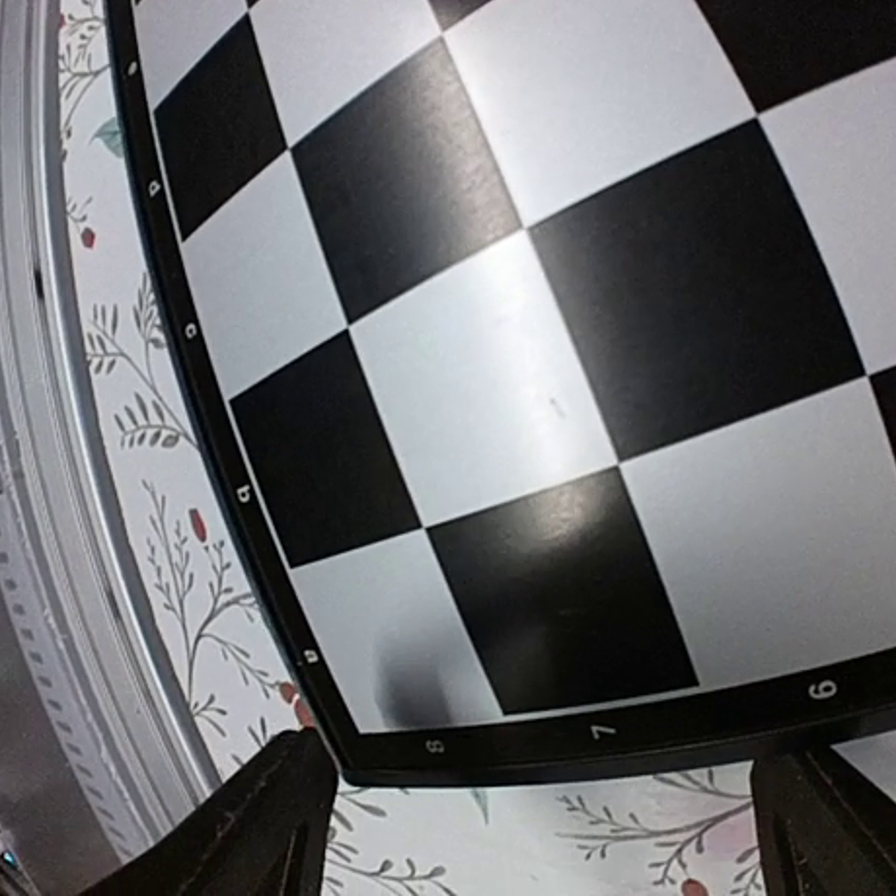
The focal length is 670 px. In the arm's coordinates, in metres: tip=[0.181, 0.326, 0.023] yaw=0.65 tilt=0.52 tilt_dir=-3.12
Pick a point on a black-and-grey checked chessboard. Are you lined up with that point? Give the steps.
Black-and-grey checked chessboard: at (676, 320)
Spot straight below the gripper: (549, 751)
Offset right in the image ~ 0.018 m
Offset up in the image ~ 0.067 m
Image right, in the arm's axes = (cos(yaw), sin(yaw)) = (cos(0.65), sin(0.65)) = (0.796, 0.605)
Image up, in the arm's axes = (-sin(yaw), cos(yaw)) = (-0.605, 0.796)
Move = offset right * image right + offset up * image up = 0.018 * (0.796, 0.605) + 0.067 * (-0.605, 0.796) = (-0.026, 0.064) m
New position = tip + move = (0.181, 0.326) + (-0.026, 0.064) = (0.155, 0.390) m
Length of the move = sqrt((-0.026)**2 + 0.064**2) = 0.069 m
Lined up (within 0.02 m)? 0.069 >= 0.02, so no
